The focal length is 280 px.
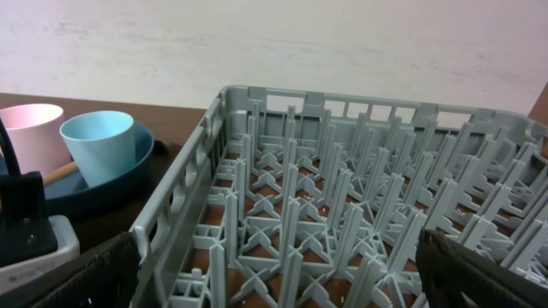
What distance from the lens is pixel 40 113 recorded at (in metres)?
0.35

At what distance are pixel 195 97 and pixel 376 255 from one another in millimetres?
472

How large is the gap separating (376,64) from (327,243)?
0.40 metres

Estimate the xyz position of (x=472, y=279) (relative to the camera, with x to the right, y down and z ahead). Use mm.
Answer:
(47, 30, 66)

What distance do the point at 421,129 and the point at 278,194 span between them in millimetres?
249

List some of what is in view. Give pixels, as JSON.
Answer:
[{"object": "matt grey plastic rack", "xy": [344, 206]}]

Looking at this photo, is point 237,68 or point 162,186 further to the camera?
point 237,68

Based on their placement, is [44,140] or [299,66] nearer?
[44,140]

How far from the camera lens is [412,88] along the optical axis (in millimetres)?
577

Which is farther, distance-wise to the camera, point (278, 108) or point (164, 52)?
point (164, 52)

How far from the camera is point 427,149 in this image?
1.408 ft

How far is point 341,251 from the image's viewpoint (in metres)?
0.26

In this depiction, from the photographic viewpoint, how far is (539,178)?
1.250 feet

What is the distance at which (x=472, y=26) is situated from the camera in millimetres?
517

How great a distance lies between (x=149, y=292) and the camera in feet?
0.65

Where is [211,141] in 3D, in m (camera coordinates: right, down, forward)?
(-0.079, -0.015, 0.357)

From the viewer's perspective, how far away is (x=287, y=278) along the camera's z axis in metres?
0.21

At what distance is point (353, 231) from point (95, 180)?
295 millimetres
